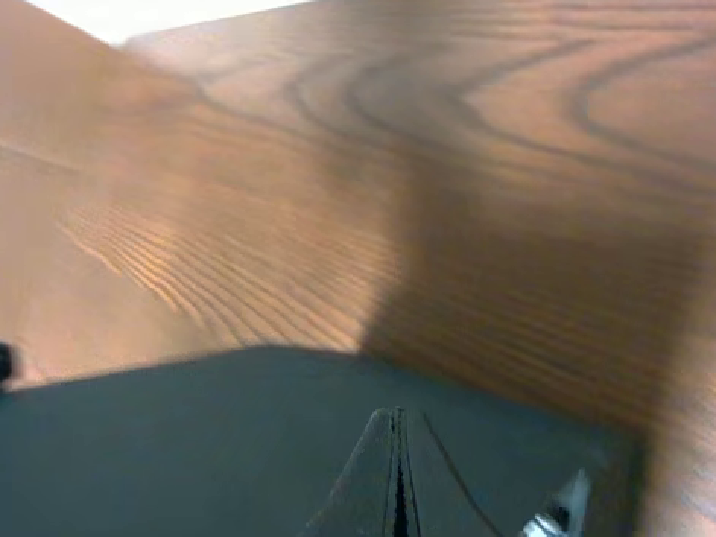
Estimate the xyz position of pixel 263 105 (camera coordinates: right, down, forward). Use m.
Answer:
(-0.095, -0.167, 0.513)

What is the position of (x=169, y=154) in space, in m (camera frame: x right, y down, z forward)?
(-0.232, -0.142, 0.630)

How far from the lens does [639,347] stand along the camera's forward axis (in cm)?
24.1

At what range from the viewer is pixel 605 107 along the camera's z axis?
27.6 centimetres

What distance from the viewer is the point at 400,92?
38.8 centimetres

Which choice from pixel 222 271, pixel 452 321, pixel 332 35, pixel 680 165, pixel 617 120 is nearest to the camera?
pixel 680 165

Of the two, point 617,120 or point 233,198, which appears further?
point 233,198

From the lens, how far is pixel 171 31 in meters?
0.71

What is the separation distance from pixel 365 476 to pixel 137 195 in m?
0.67

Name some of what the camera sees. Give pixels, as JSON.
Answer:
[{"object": "lid", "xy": [189, 451]}]

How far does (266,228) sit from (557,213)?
0.27 meters

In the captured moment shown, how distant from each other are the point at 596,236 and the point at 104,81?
0.84 m

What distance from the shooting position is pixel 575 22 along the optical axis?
300mm

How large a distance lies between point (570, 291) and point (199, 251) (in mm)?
391

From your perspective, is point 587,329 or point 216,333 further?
point 216,333

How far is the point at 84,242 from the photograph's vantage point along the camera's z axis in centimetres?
75.3

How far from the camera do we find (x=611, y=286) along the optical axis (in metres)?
0.26

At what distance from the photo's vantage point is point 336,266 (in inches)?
15.57
